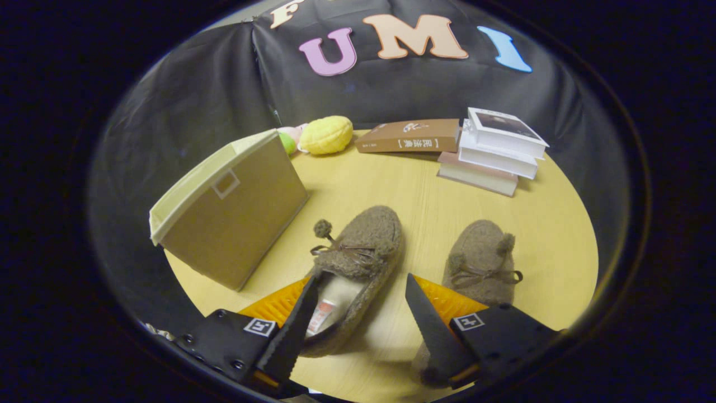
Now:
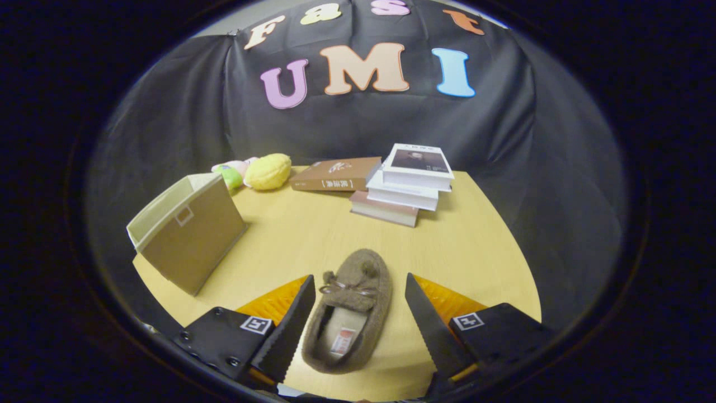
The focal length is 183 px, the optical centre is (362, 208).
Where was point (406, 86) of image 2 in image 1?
[465, 54]
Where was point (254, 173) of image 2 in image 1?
[311, 135]
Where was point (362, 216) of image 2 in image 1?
[453, 181]
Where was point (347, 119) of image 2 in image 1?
[408, 83]
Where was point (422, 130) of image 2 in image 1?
[489, 98]
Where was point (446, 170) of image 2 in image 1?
[536, 137]
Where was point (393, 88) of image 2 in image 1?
[452, 55]
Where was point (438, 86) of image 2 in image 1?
[496, 58]
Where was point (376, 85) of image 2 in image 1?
[433, 51]
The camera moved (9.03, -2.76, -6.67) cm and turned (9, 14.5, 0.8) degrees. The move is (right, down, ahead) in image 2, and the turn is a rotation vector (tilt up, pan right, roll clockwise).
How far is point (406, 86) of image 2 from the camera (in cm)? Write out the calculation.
In image 1: (465, 54)
Lens distortion: too large to triangulate
Depth by eye ≈ 58.8 cm
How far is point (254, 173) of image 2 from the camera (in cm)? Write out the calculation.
In image 1: (311, 135)
Lens distortion: too large to triangulate
Depth by eye ≈ 51.9 cm
